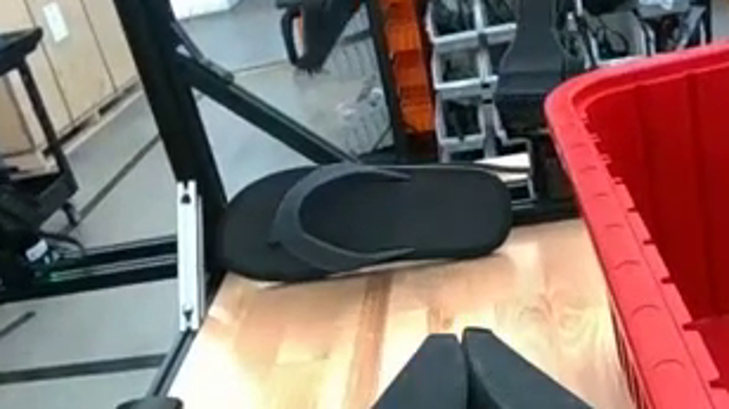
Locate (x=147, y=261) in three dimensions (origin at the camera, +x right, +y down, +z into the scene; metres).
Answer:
(-0.240, 0.064, 0.856)

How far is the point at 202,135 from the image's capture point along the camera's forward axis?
77.2 centimetres

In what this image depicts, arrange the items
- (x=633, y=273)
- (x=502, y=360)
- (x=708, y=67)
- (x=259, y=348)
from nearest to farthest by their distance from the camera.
1. (x=502, y=360)
2. (x=633, y=273)
3. (x=708, y=67)
4. (x=259, y=348)

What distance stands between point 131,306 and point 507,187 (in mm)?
2268

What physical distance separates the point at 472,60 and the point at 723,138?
200.6 centimetres

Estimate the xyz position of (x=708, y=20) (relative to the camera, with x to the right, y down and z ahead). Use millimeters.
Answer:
(1023, -546, 2259)

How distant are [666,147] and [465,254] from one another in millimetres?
262

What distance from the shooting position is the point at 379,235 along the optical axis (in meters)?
0.73

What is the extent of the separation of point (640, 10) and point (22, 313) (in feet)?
7.87

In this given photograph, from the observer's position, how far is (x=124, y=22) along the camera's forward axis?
71.7 cm

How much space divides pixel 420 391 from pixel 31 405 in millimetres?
2474

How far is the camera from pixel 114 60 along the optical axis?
16.076 feet

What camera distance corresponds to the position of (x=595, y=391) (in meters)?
0.53

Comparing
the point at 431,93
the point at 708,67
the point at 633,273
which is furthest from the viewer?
the point at 431,93

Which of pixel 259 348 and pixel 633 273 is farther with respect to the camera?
pixel 259 348

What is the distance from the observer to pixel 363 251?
72.8 centimetres

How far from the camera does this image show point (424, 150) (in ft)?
9.61

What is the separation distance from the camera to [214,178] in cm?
78.9

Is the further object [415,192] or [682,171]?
[415,192]

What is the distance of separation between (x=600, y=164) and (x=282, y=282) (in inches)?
17.55

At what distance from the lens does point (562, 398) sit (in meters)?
0.08

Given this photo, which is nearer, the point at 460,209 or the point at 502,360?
the point at 502,360

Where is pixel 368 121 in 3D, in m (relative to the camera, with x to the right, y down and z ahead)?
(0.018, -0.344, 3.227)
